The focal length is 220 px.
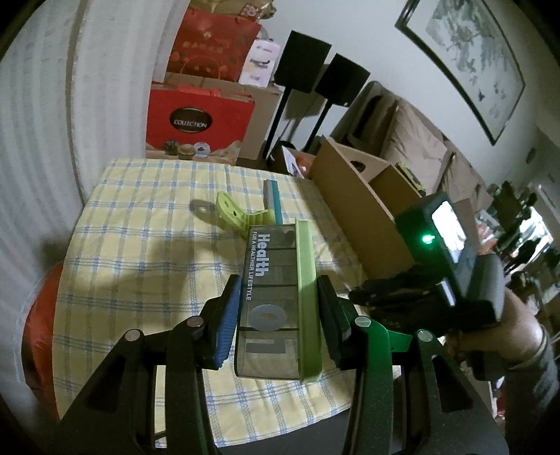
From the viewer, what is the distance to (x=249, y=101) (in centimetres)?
51.3

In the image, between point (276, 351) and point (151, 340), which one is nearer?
point (151, 340)

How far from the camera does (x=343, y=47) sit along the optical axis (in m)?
0.747

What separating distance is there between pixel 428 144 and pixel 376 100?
372 millimetres

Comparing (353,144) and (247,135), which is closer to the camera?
(247,135)

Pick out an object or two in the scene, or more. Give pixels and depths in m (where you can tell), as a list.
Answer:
- pill case [277,298]: 0.112 m
- counter [140,266]: 0.199 m
- grey sleeve [536,378]

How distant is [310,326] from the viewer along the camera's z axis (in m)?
0.097

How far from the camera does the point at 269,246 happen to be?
0.453ft

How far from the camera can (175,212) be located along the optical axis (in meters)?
0.265

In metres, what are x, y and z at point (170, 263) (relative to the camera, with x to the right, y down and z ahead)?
(-0.119, 0.041, 0.217)

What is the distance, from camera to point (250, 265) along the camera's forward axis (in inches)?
5.15

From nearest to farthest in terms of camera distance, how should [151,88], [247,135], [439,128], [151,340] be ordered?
[151,340] < [151,88] < [247,135] < [439,128]

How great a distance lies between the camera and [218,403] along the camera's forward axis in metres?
0.139

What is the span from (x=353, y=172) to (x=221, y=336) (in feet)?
1.097

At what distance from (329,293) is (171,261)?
0.189 metres

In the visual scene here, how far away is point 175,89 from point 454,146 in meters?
1.680

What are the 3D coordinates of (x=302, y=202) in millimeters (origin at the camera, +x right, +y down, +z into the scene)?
(44, -43, 383)

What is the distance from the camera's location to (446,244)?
0.392 ft
